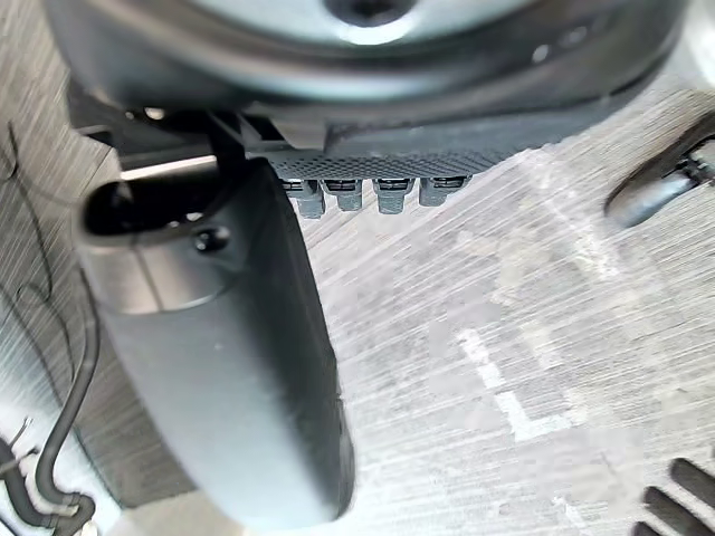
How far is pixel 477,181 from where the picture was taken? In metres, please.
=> I'd estimate 0.577 metres.
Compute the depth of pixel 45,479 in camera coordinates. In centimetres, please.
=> Around 79.8 centimetres.
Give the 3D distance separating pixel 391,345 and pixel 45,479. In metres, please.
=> Around 0.917 metres, point to point.
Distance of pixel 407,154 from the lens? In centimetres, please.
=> 7.0 centimetres from the camera.
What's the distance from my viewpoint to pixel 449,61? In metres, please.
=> Pixel 449,61 sits about 0.045 metres away.
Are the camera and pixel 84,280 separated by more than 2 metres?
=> No.
